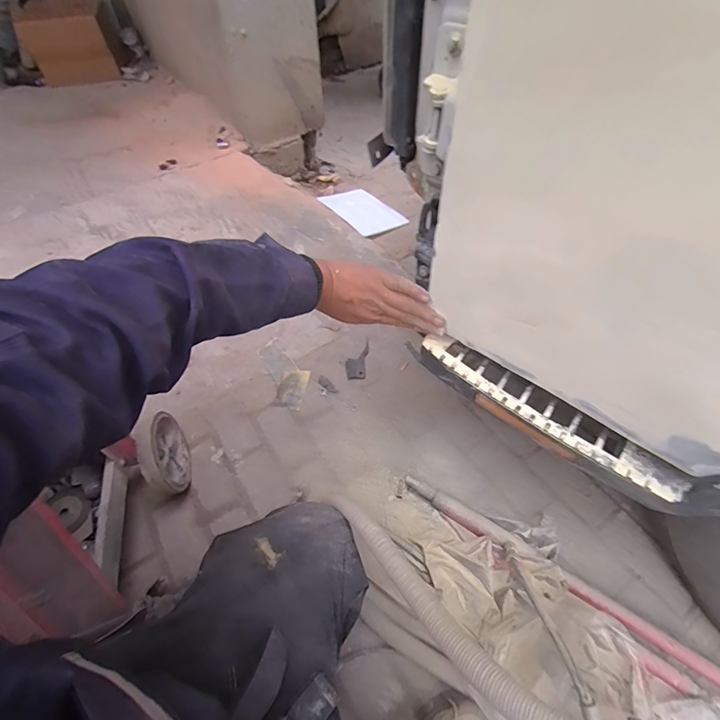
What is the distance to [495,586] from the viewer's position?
0.76 meters

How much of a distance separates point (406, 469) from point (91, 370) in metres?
0.80

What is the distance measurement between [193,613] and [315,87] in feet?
5.59

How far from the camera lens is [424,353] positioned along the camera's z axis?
23.65 inches

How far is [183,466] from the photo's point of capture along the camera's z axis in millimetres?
928

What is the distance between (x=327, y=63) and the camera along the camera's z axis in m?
2.34

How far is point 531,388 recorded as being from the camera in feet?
1.78

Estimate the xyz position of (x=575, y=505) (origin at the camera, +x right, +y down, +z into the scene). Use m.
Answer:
(0.488, 0.328, 0.882)

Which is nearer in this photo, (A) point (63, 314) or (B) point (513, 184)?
(A) point (63, 314)

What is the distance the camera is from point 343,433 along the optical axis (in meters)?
1.01

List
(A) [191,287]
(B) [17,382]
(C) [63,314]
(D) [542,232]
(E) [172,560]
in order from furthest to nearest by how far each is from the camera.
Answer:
1. (E) [172,560]
2. (D) [542,232]
3. (A) [191,287]
4. (C) [63,314]
5. (B) [17,382]

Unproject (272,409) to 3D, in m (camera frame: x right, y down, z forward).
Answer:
(-0.238, 0.135, 1.054)

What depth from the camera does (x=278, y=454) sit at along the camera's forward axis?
38.49 inches

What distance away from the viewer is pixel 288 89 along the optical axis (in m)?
1.42

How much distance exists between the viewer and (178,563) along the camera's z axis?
32.98 inches

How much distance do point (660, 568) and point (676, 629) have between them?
0.11 meters

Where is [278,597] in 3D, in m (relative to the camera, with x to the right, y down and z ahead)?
(-0.106, 0.307, 0.505)

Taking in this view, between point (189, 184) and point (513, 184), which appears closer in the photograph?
point (513, 184)

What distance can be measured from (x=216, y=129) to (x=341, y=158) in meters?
0.57

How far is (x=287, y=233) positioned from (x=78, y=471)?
0.94m

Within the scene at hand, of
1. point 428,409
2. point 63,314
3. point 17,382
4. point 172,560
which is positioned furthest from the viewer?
point 428,409

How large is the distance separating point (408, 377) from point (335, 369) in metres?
0.21

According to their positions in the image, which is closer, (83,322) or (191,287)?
(83,322)
